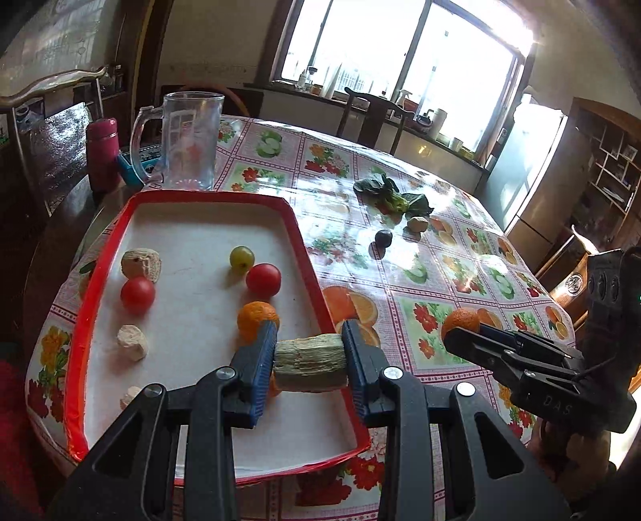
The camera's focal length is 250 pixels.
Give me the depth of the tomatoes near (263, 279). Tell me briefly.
Relative to the camera, the tomatoes near (263, 279) sits at a depth of 217 millimetres.
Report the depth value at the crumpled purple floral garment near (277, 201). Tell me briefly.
There isn't a crumpled purple floral garment in this view.
